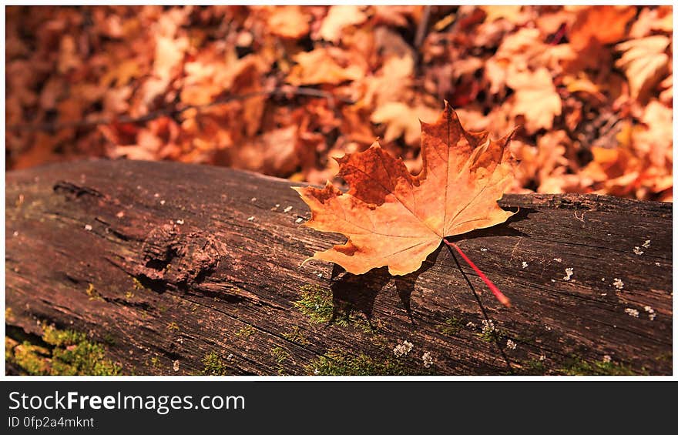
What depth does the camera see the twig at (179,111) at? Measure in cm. 69.3 cm.
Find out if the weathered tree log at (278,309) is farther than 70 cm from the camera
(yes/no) no
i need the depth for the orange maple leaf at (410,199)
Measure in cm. Roughly 37.8 cm.
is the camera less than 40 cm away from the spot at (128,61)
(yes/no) no
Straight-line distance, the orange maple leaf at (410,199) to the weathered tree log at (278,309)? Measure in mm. ~100 mm
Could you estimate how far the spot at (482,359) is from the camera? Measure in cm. The depth is 34.3 cm.
